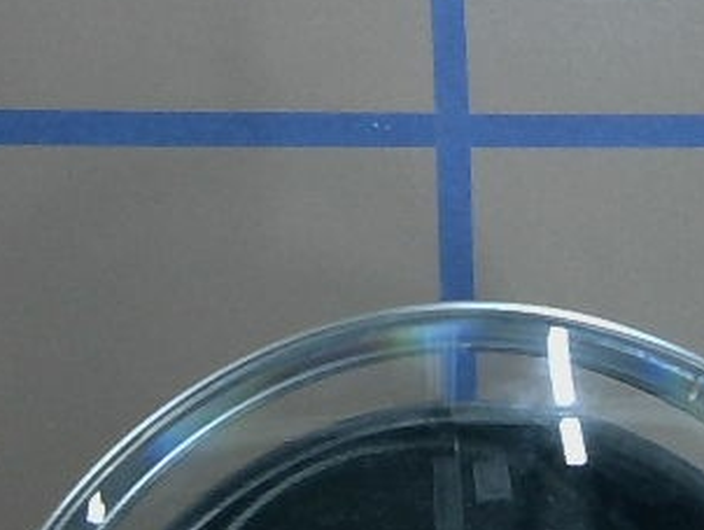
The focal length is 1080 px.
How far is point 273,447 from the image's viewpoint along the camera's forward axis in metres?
0.23

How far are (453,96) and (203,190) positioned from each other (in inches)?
3.02

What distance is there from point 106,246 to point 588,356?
0.474 ft

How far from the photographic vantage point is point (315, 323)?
1.007ft

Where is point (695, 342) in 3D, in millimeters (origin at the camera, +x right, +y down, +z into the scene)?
(100, 23, 310)

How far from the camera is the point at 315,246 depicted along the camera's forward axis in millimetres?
309

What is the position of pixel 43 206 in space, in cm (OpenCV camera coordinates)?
(-8.5, -1.6, 30.7)

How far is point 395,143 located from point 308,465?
0.11 m

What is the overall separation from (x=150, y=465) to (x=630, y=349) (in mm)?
101

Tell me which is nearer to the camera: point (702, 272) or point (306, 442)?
point (306, 442)

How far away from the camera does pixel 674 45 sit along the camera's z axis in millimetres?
318

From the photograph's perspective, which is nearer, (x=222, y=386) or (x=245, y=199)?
(x=222, y=386)

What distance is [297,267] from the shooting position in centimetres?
30.8

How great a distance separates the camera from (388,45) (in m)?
0.32

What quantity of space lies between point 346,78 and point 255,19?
3.1 cm

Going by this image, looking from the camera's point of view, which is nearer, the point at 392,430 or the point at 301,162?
the point at 392,430

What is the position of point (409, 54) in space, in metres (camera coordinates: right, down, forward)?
(0.017, -0.061, 0.315)

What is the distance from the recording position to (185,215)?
0.31 m

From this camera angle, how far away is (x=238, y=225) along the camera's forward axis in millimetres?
309

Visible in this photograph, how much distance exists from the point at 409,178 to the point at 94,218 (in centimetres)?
8.9

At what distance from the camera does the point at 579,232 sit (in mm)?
312
